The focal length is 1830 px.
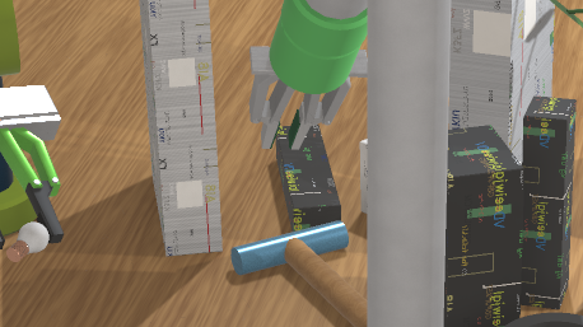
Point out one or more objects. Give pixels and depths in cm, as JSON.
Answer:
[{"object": "box", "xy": [547, 200], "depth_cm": 157.8}]

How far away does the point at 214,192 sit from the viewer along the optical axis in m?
1.71

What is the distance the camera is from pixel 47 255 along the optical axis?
68.60 inches

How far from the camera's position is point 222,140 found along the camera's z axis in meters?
1.97

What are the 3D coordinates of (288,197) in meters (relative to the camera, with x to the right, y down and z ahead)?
(-0.003, 0.034, 1.786)

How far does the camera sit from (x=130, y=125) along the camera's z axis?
2009 millimetres

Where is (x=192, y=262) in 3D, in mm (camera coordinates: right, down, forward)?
(-93, 93, 1720)

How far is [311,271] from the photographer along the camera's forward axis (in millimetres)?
1654

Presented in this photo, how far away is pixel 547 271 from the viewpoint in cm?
160.7

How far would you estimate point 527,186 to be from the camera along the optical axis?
62.12 inches

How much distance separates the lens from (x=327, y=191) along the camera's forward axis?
5.780 feet
